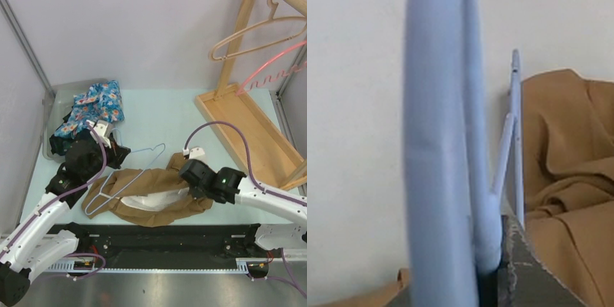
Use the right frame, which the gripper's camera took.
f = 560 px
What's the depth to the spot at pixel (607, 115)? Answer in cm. 45
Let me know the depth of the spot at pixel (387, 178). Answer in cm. 40
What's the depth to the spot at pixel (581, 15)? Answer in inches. 20
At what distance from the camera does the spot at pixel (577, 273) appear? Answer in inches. 13
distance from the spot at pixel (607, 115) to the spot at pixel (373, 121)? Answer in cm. 19
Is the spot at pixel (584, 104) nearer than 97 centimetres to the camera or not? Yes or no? yes
